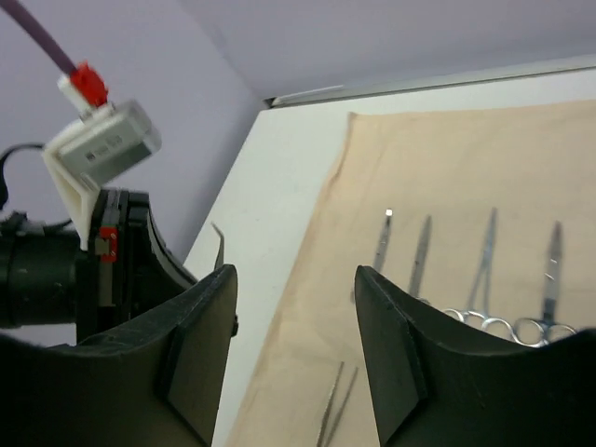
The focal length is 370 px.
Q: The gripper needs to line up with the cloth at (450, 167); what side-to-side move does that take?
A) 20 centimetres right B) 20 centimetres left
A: A
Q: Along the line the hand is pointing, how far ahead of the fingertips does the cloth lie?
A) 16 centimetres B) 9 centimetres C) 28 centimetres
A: C
